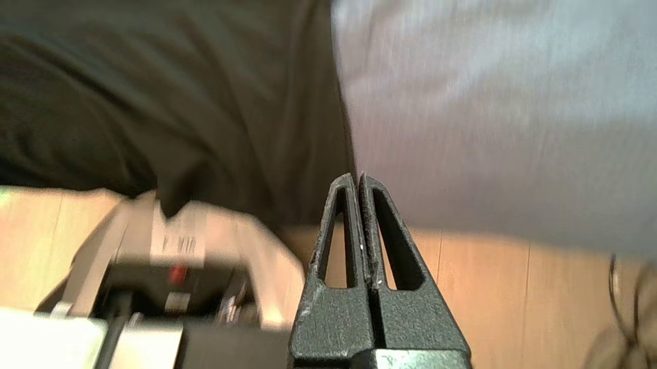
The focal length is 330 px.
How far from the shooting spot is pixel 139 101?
26.3 cm

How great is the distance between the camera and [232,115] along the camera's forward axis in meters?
0.265

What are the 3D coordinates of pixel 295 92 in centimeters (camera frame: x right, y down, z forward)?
(-2.7, -7.2, 25.5)

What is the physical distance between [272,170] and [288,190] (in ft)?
0.075

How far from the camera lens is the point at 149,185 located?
0.310m

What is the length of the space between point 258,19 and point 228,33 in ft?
0.085

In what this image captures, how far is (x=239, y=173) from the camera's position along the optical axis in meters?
0.280

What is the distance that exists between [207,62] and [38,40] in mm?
135

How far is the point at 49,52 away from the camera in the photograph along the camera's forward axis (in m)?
0.258

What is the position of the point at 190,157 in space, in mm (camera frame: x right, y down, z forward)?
(-118, -24, 278)

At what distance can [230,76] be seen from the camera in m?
0.257

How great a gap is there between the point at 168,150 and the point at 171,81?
57 millimetres

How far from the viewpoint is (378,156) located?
10.42 inches

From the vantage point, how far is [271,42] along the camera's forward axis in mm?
253

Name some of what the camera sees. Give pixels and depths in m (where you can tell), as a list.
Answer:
- garment [170,97]: 0.262 m
- blue sheet [492,112]
